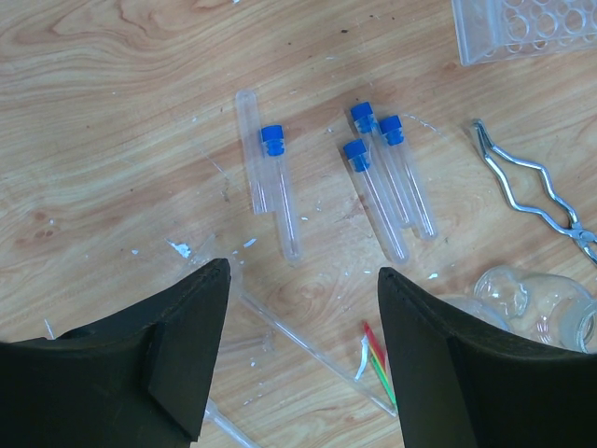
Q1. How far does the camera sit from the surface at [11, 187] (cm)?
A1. The distance from the camera to the surface at [11, 187] is 21.3 cm.

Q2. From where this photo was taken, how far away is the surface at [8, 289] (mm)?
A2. The z-distance from the camera to the surface at [8, 289] is 216 mm.

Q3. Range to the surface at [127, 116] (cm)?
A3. Looking through the camera, the surface at [127, 116] is about 21.9 cm away.

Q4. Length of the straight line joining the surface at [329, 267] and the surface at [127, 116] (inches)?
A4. The real-world distance between the surface at [329, 267] and the surface at [127, 116] is approximately 6.2 in.

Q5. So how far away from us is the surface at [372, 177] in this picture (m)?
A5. From the lens, the surface at [372, 177] is about 0.234 m away.

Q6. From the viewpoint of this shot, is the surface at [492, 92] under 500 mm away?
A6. Yes

